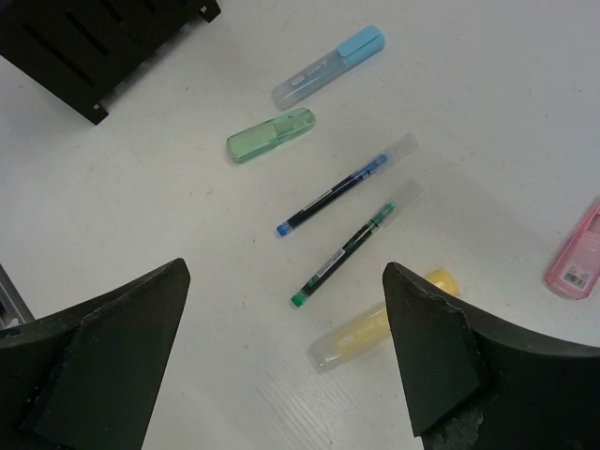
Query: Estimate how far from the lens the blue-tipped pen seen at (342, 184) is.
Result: The camera is 314 millimeters from the blue-tipped pen seen at (342, 184).
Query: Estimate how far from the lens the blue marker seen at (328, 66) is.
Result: The camera is 344 millimeters from the blue marker seen at (328, 66).
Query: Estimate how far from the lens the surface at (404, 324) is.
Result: The camera is 123 millimeters from the surface at (404, 324).
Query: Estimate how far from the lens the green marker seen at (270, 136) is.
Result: The camera is 337 millimeters from the green marker seen at (270, 136).
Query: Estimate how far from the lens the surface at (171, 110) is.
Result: The camera is 384 millimeters from the surface at (171, 110).
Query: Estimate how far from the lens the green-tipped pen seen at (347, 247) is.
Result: The camera is 299 millimeters from the green-tipped pen seen at (347, 247).
